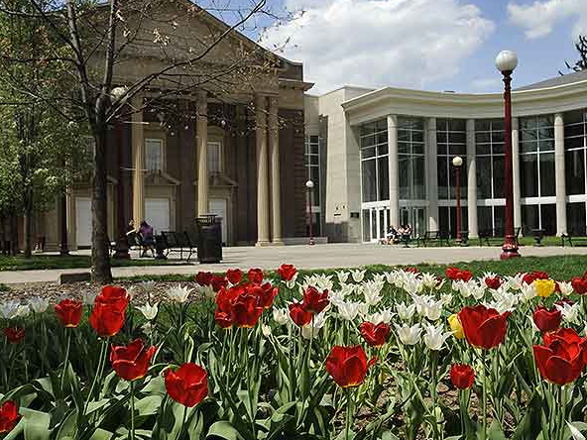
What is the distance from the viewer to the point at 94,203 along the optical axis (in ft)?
37.3

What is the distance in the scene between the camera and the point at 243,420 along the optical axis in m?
2.47

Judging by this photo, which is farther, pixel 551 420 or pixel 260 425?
pixel 260 425

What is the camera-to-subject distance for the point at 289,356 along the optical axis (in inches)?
124

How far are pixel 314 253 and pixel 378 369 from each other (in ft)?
80.2

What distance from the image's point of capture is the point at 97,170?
11.5 m

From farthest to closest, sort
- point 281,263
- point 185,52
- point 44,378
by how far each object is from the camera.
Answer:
1. point 281,263
2. point 185,52
3. point 44,378

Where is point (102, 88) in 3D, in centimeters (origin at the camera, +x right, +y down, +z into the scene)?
(-329, -226, 1119)

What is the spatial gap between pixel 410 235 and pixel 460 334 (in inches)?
1790

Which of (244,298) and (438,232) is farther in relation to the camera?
(438,232)

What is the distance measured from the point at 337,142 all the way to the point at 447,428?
5093 centimetres

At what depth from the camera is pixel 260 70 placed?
41.2 ft

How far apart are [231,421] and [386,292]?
3878mm

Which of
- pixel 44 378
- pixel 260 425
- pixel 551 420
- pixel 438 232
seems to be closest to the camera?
pixel 551 420

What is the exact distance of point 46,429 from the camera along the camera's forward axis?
244 cm

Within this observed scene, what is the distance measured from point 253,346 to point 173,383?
1.95 metres

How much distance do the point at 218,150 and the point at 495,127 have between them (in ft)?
71.2

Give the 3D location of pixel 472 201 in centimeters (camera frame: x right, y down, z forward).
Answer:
(1367, -140, 4940)

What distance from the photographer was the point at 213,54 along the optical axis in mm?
40291

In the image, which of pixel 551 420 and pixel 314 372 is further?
pixel 314 372

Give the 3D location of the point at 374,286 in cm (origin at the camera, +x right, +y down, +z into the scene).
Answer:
(51, 42, 410)

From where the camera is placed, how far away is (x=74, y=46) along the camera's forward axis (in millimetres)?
11124

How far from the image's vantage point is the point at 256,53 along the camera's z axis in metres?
12.6
